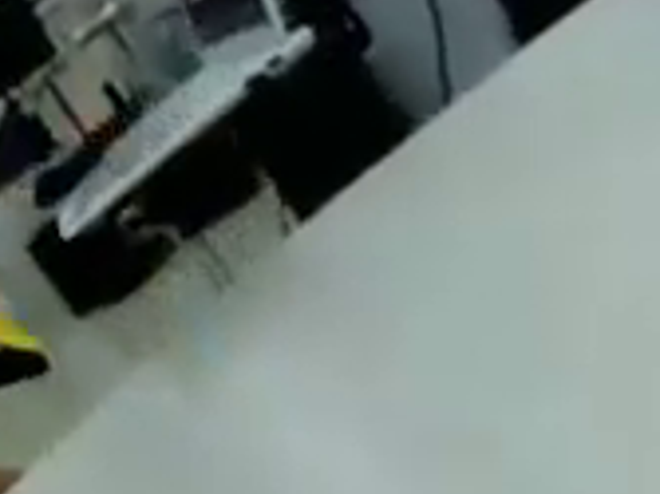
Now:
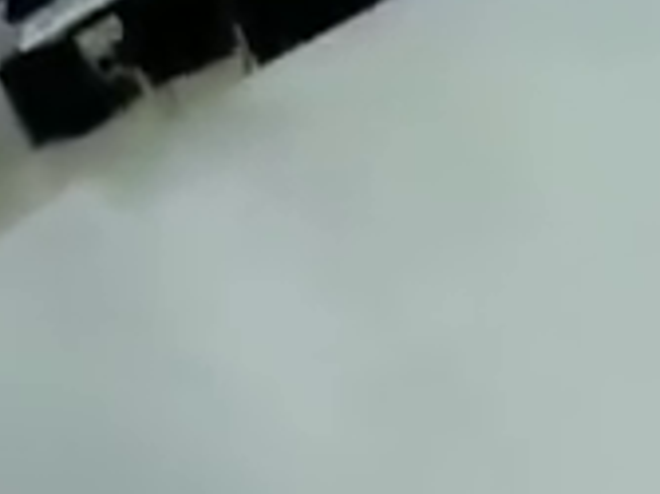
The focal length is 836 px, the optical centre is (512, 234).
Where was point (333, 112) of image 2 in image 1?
[377, 261]
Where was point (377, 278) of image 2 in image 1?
[455, 430]
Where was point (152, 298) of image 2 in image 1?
[236, 478]
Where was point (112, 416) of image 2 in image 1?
out of view
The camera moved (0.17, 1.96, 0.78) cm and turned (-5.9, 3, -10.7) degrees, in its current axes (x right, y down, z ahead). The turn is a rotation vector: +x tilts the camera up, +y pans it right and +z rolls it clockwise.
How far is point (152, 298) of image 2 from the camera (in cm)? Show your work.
Same point in image 1: (236, 478)
Lens distortion: too large to triangulate
Depth ≈ 35.8 cm
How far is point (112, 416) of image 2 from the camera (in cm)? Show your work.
Same point in image 1: out of view, so can't triangulate
Depth ≈ 29.1 cm
